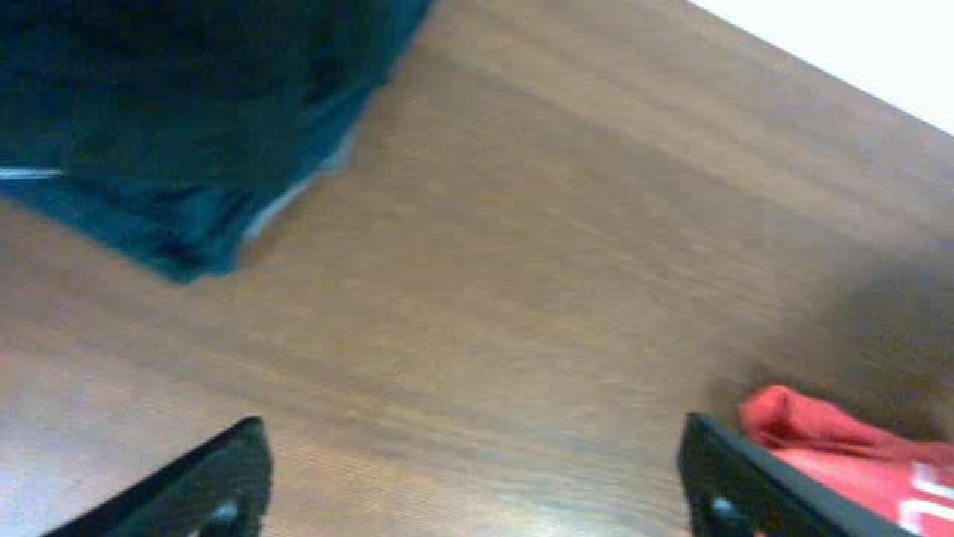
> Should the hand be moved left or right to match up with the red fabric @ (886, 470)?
Hmm, right.
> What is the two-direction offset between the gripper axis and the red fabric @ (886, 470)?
It's 29.1 cm to the right and 20.6 cm down in the gripper's frame.
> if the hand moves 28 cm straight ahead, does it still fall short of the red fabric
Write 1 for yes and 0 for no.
0
